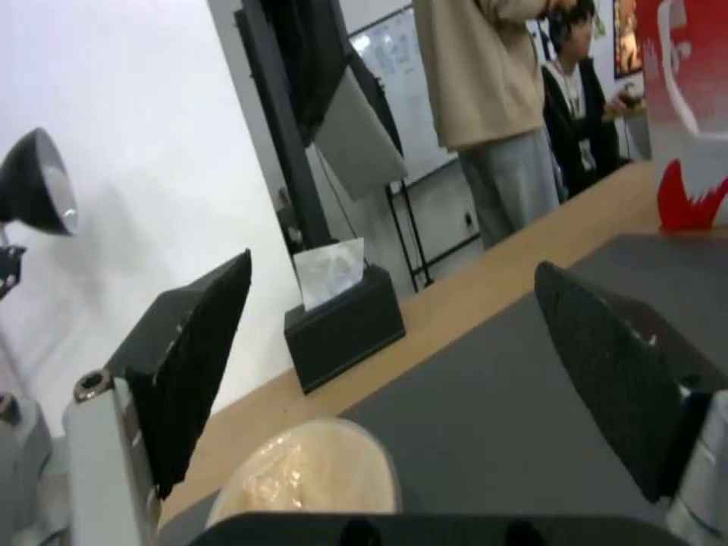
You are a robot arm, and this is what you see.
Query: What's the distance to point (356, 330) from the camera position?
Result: 0.638 m or so.
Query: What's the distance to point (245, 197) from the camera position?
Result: 0.747 m or so.
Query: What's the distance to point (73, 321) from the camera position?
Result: 0.703 m or so.
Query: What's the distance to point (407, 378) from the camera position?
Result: 0.542 m or so.
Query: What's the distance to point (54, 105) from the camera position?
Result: 0.662 m or so.
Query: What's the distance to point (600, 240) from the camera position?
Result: 0.660 m or so.
